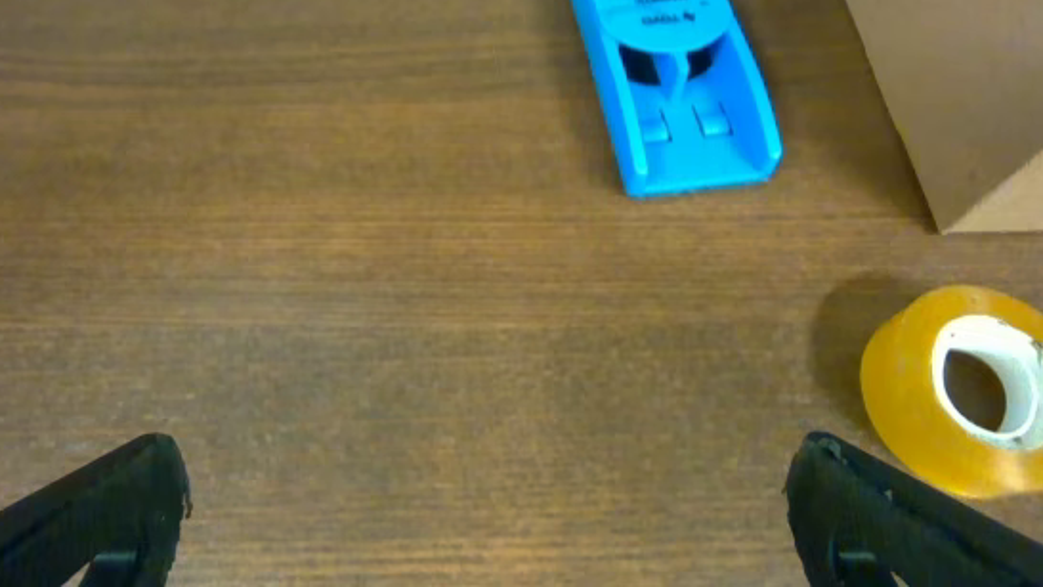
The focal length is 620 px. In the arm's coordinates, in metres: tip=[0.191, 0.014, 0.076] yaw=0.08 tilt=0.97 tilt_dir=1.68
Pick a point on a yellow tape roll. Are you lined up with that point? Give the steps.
Yellow tape roll: pixel (982, 463)
Where the gripper would land, going straight down: (503, 521)
Offset right in the image ≈ 0.124 m
Offset up in the image ≈ 0.012 m
Image right, in the arm's axes = (cos(yaw), sin(yaw)) = (cos(0.08), sin(0.08)) = (0.997, 0.080)
Image up, in the arm's axes = (-sin(yaw), cos(yaw)) = (-0.080, 0.997)
Move = offset right · image right + offset up · image up = 0.124 · (0.997, 0.080) + 0.012 · (-0.080, 0.997) = (0.123, 0.022) m
New position = tip + move = (0.191, 0.014) + (0.123, 0.022) = (0.314, 0.036) m
Distance to move = √(0.123² + 0.022²) = 0.125 m
Lined up (within 0.02 m)? 0.125 ≥ 0.02, so no
